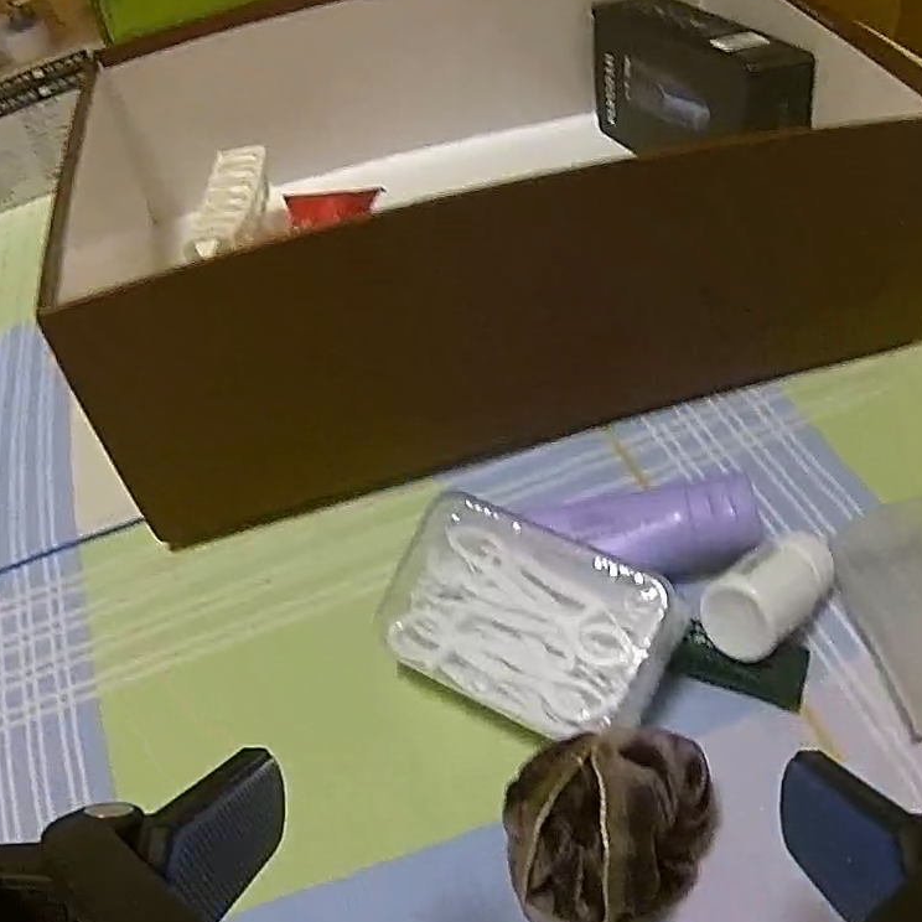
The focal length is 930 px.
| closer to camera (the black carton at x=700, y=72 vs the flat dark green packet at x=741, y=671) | flat dark green packet |
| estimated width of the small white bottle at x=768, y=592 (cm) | 2.8 |
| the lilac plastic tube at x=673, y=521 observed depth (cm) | 30.1 |
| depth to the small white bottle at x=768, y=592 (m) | 0.270 |
